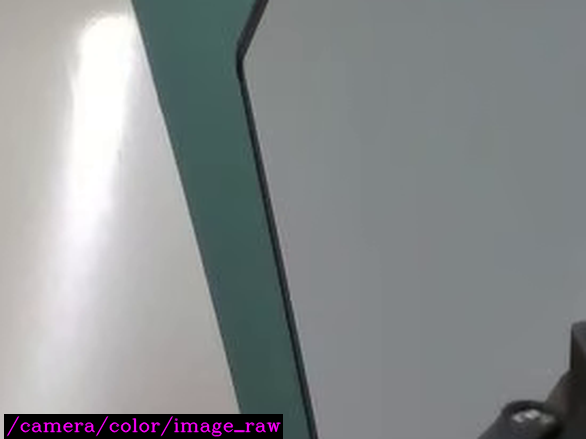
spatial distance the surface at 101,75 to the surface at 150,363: 0.38 m
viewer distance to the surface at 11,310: 1.32 m
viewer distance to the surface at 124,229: 1.41 m
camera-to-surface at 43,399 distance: 1.28 m
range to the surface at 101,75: 1.52 m
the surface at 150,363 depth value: 1.33 m
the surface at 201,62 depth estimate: 1.73 m
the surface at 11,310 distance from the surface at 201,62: 0.53 m
